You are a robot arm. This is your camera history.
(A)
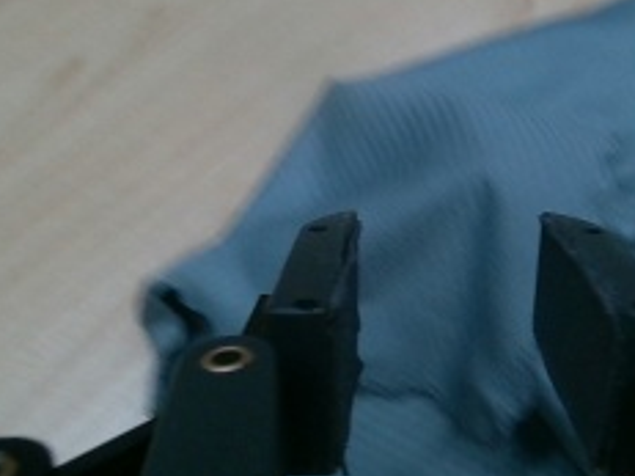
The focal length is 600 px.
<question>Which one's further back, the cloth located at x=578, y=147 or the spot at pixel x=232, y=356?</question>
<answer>The cloth located at x=578, y=147</answer>
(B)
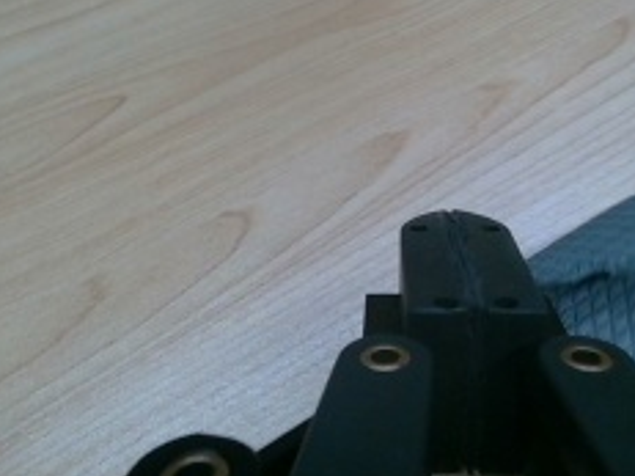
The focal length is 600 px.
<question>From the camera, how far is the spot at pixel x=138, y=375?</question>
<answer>153 mm</answer>
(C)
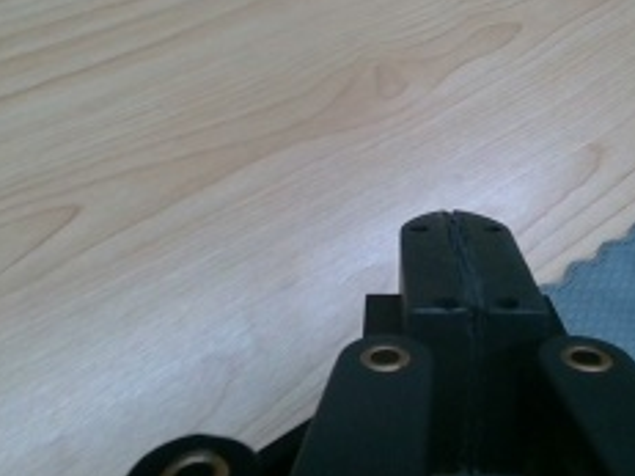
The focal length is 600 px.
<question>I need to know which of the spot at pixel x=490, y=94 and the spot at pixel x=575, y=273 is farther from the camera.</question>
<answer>The spot at pixel x=490, y=94</answer>
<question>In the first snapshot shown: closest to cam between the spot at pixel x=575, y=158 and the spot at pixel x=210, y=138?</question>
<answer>The spot at pixel x=575, y=158</answer>
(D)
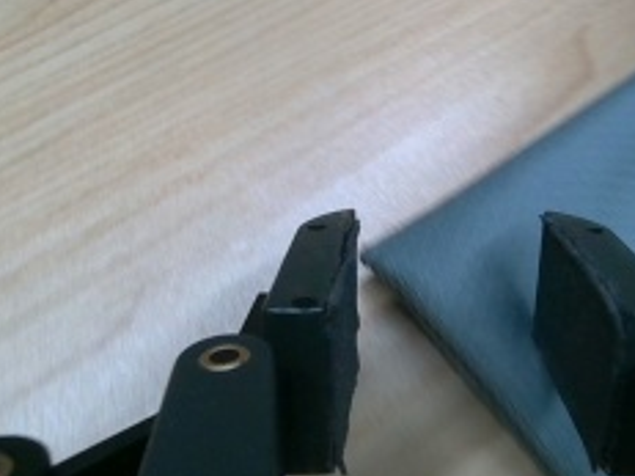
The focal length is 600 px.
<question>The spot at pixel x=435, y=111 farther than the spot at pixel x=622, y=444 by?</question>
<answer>76 mm</answer>
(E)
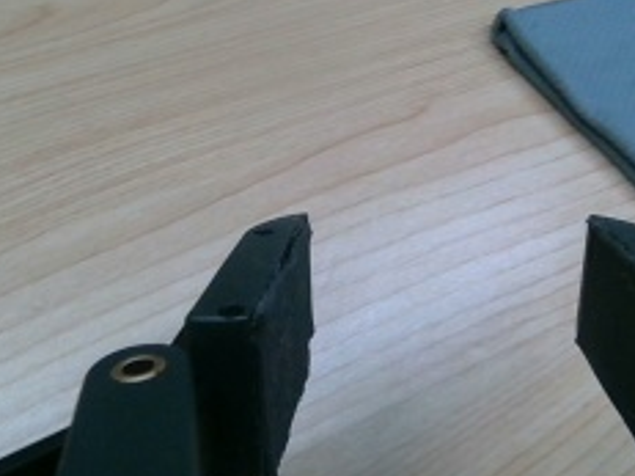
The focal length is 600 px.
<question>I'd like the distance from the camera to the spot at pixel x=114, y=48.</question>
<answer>201 mm</answer>
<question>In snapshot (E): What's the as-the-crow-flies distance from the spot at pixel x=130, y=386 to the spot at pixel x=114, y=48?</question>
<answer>162 mm</answer>
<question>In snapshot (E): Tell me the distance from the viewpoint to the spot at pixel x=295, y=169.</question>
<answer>173 mm</answer>
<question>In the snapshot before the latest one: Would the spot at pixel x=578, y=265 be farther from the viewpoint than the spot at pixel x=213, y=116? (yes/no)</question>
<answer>No</answer>
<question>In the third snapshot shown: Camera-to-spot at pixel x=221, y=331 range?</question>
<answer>164 mm</answer>
